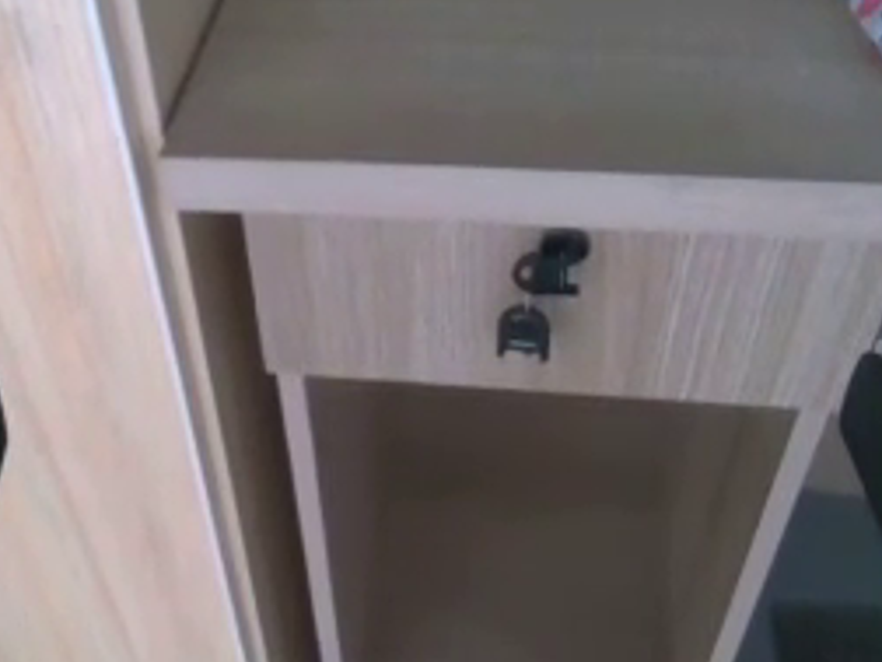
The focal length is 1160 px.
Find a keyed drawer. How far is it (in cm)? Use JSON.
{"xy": [726, 320], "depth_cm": 52.7}
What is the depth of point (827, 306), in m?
0.512
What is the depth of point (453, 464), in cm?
105.4
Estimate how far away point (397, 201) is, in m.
0.484
